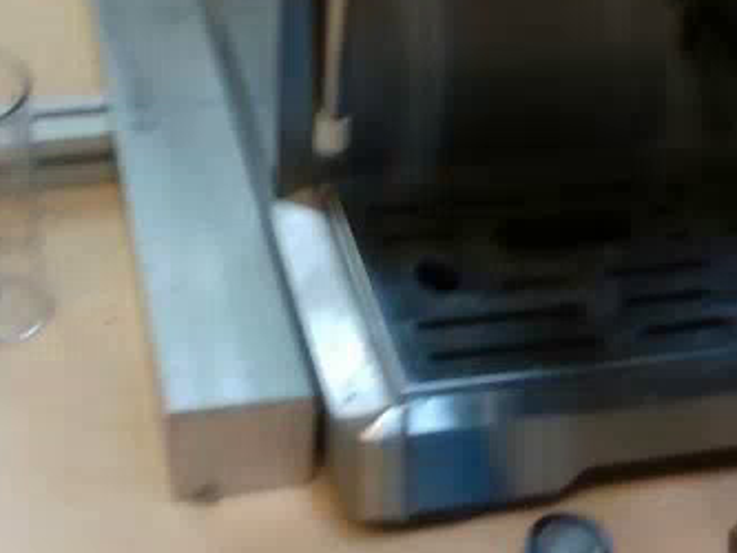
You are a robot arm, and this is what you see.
(1) Checking: how far is the espresso machine near (x=609, y=47) from my camera right now? [cm] Tell me briefly.
Solution: 51.8 cm or so.
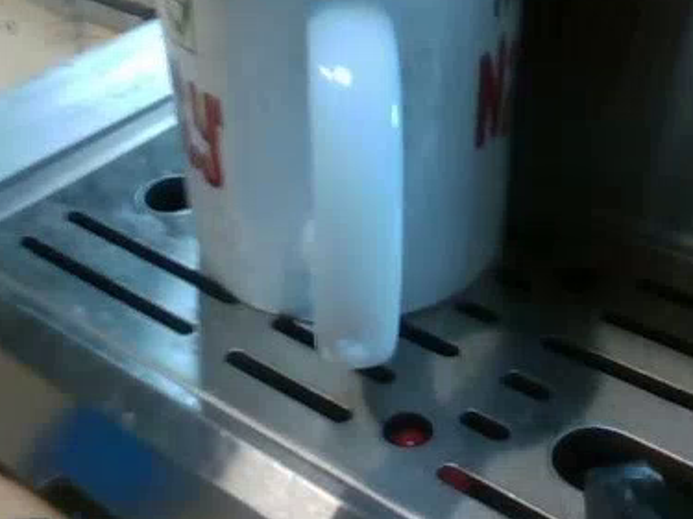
(2) Checking: how far is the spot at (x=156, y=261) from my camera right now? [cm] Tell me briefly.
Solution: 29.5 cm or so.
